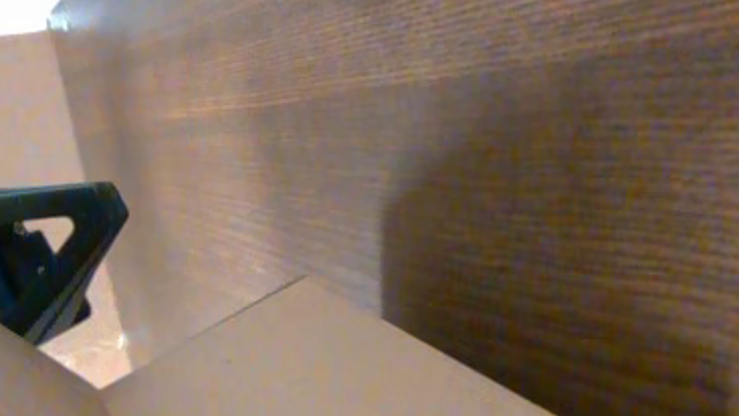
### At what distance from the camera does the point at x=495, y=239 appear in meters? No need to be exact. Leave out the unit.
0.23

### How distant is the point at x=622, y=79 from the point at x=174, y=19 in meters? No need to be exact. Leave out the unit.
0.34

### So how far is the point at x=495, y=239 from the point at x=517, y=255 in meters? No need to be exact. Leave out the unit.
0.01

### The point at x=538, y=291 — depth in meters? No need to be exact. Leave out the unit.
0.22

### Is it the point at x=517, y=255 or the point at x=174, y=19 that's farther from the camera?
point at x=174, y=19

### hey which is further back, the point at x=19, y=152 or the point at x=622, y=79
point at x=19, y=152

